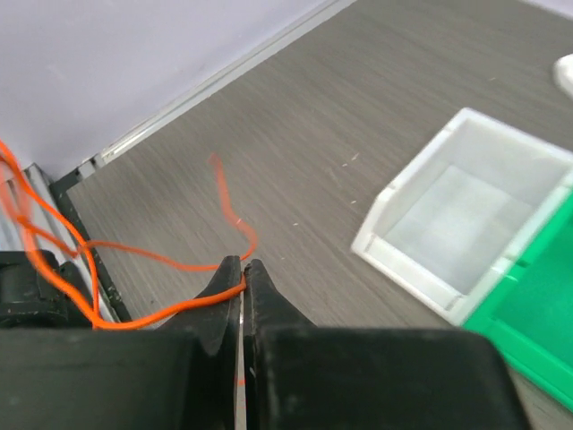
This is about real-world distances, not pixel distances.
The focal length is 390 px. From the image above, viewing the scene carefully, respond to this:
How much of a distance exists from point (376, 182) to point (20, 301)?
1.274 ft

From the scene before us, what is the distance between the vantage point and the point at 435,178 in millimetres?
457

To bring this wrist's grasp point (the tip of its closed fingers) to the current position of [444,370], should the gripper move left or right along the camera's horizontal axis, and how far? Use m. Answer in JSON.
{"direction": "right", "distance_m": 0.031}

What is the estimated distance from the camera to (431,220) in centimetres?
44.0

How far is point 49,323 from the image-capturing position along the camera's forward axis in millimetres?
311

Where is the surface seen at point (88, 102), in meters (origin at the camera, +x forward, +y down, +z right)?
(0.573, -0.175, -0.308)

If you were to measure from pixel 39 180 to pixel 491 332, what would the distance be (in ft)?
1.999

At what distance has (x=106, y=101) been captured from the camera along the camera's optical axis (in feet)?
1.943

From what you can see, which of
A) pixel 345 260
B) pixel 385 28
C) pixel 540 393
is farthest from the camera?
pixel 385 28

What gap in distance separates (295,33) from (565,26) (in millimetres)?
378

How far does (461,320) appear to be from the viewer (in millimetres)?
351

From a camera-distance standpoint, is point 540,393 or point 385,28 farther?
point 385,28

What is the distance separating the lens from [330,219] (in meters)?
0.459

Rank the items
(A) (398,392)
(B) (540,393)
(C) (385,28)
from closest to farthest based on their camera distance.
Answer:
1. (A) (398,392)
2. (B) (540,393)
3. (C) (385,28)

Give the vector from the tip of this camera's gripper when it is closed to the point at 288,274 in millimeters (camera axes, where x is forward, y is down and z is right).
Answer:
(282, 46, 19)

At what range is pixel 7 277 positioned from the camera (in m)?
0.306

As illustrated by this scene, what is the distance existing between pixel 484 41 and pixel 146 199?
0.521 metres

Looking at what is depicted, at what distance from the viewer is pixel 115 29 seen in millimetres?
532

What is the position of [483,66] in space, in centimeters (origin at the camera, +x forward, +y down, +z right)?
(54.7, -19.9, 26.2)

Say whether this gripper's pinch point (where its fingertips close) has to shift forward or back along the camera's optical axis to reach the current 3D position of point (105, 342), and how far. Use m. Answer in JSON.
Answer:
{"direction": "back", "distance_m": 0.116}

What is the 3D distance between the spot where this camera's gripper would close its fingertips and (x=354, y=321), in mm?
276

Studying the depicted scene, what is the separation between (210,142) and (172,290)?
0.221 metres

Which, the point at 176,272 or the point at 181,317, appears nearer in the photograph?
the point at 181,317

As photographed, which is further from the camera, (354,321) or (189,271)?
(189,271)

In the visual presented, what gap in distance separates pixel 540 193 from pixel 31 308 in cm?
48.7

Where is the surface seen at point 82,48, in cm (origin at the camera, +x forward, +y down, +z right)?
(52.0, -23.5, -28.7)

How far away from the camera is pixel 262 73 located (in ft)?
1.984
